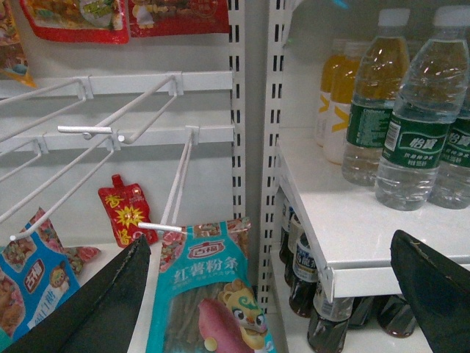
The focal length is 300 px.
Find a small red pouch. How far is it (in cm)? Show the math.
Position in the image: (126, 209)
Opposite edges: (108, 218), (147, 204)
Size in the image = sqrt((147 - 108)^2 + (218 - 204)^2) = 41 px
Physical size ≈ 9.1 cm
Depth = focal length * physical size / size in the image = 300 * 9.1 / 41 = 66.6 cm
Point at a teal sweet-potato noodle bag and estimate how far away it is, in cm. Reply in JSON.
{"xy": [209, 295], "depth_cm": 49.7}
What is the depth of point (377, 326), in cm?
55.1
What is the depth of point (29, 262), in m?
0.38
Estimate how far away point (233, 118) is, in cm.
58.4
